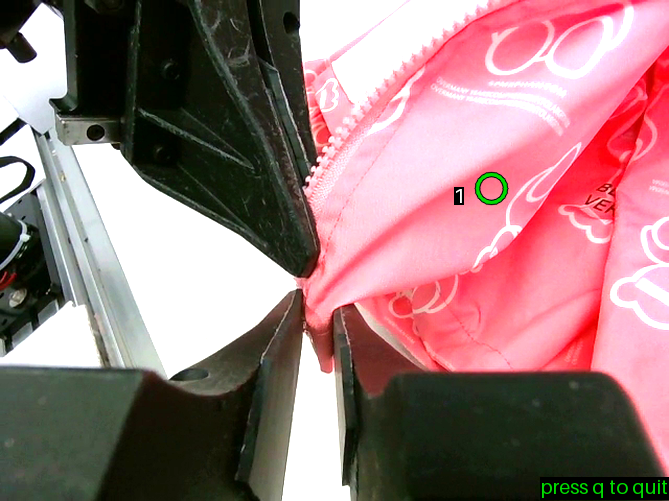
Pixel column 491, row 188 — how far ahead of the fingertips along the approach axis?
0.8in.
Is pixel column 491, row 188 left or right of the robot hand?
Right.
